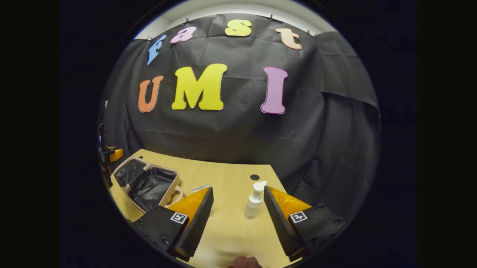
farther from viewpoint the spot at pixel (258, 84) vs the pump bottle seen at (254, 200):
spot at pixel (258, 84)
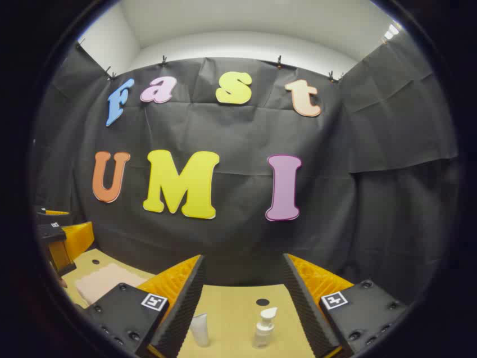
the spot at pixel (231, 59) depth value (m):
0.830
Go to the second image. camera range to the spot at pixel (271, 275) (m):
0.744
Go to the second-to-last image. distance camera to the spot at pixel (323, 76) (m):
0.584
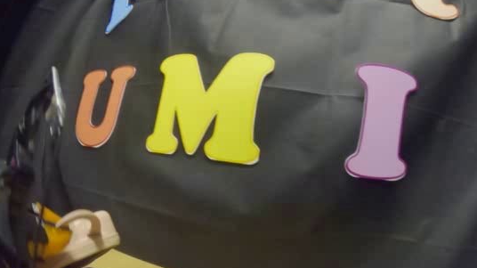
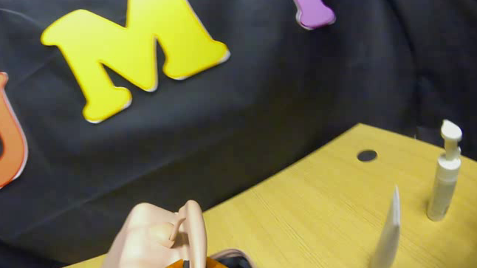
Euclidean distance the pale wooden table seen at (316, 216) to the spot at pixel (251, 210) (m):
0.136
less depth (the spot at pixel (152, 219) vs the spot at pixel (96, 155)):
spot at pixel (152, 219)
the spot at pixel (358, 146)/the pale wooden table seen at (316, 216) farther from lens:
spot at pixel (358, 146)
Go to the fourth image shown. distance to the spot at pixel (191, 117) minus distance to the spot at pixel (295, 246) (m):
0.124
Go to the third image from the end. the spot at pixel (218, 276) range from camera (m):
0.729
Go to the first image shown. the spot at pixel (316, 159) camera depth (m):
0.820
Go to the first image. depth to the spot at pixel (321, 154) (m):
0.770
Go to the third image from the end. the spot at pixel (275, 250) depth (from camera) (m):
0.748
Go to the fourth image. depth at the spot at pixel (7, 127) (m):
0.311
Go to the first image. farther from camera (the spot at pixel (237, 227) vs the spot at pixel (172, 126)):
spot at pixel (172, 126)
